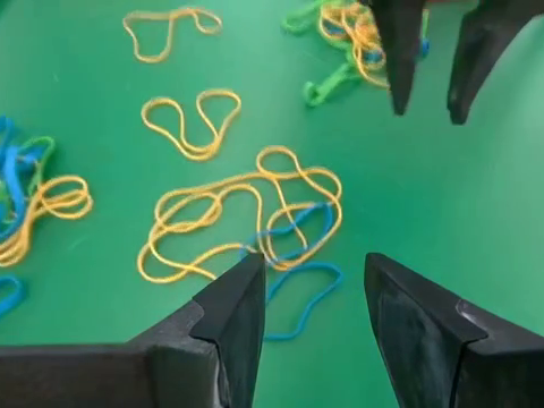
Input: How far does the camera sit from the surface at (81, 115), in mm? Tell me briefly.
Output: Maybe 317 millimeters.
Input: Determine whether the surface at (314, 362) is located at a distance greater than 280 millimeters from the camera. Return a boolean.
Output: False
Input: what is distance of the surface at (105, 296) to the camera
(in mm) Answer in a sentence.
Output: It's 239 millimeters away.
Input: Depth comparison between the surface at (416, 41) and the surface at (247, 41): which is farther? Answer in a sentence.
Output: I think the surface at (247, 41).
